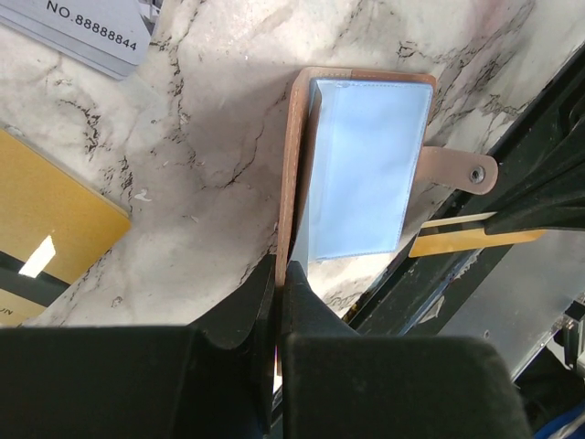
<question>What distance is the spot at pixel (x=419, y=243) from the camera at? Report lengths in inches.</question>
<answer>roughly 8.5 inches</answer>
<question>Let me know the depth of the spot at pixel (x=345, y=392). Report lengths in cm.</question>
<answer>roughly 3.0 centimeters</answer>
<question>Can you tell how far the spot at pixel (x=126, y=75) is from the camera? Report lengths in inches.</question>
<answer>roughly 4.7 inches</answer>
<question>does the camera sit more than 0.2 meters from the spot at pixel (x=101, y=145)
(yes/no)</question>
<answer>no</answer>
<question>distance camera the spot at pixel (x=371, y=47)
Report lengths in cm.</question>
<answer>roughly 17.1 centimeters</answer>
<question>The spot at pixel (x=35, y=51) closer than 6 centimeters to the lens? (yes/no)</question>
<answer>no</answer>
